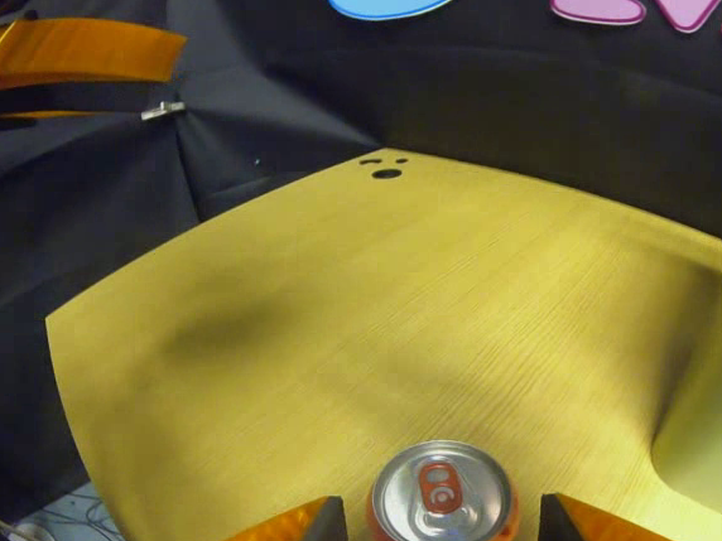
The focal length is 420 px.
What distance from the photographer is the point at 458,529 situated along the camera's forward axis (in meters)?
0.106

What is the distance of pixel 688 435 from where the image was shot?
0.155 meters

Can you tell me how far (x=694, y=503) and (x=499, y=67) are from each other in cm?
62.7

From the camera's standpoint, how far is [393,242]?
490mm

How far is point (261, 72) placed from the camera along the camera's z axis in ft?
2.649

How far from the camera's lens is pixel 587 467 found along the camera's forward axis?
201 mm

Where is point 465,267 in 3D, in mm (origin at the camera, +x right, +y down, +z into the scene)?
(110, -4, 422)

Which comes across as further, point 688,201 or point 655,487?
point 688,201

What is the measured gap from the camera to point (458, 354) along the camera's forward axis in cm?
31.3

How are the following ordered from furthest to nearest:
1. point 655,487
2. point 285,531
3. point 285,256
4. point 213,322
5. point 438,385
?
point 285,256 > point 213,322 > point 438,385 > point 655,487 > point 285,531

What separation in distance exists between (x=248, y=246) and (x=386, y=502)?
47.0 centimetres

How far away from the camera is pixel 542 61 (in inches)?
17.65

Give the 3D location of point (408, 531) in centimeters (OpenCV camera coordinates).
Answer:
(1.2, 9.8, 10.8)

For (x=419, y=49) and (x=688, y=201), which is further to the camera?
(x=419, y=49)

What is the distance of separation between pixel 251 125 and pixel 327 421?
2.672ft

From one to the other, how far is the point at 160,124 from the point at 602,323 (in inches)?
38.55

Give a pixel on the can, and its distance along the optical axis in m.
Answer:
(442, 506), 0.113 m

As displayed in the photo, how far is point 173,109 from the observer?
2.705 ft

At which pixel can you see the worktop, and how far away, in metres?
[337, 323], 0.371 metres
